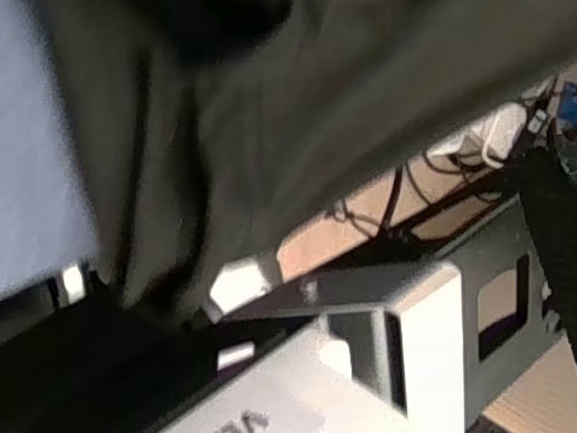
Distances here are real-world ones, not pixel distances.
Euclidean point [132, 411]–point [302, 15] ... 25 centimeters
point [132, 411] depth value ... 37 centimeters
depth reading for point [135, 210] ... 18 centimeters
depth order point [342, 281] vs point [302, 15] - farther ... Point [342, 281]
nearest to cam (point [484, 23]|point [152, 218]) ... Point [152, 218]
